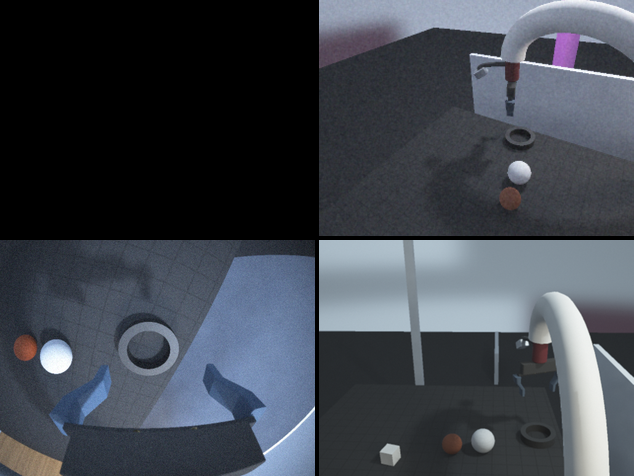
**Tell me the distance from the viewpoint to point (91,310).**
0.238m

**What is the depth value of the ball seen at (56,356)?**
0.216m

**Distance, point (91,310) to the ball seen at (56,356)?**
0.101m

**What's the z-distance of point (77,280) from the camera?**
0.207m

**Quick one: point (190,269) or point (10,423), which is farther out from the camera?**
point (10,423)

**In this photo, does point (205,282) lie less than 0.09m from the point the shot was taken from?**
no

